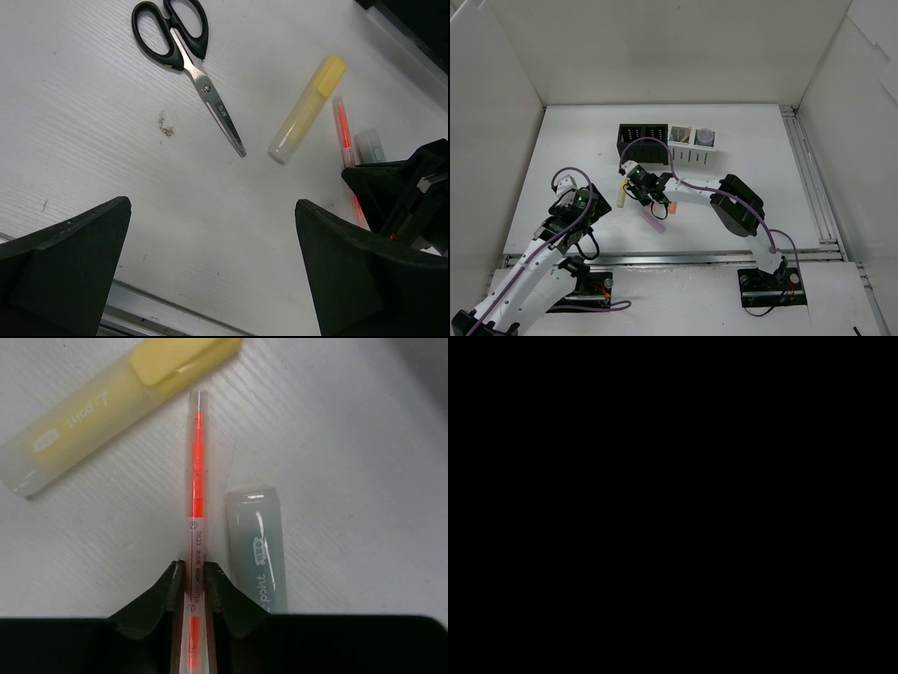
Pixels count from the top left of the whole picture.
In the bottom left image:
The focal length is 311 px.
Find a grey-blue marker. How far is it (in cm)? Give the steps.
Location: (259, 546)
Opposite edges: (231, 553), (283, 549)
Apparent span = √((283 - 231)² + (553 - 549)²) = 52 px
Physical span ≈ 2.3 cm
Depth = focal length · physical span / apparent span = 311 · 2.3 / 52 = 13.8 cm
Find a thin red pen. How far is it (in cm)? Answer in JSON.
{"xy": [196, 495], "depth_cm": 13.9}
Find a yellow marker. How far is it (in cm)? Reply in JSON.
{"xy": [110, 413], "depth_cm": 12.3}
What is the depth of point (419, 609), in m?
0.15
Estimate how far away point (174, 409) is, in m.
0.13
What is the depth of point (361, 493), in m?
0.14
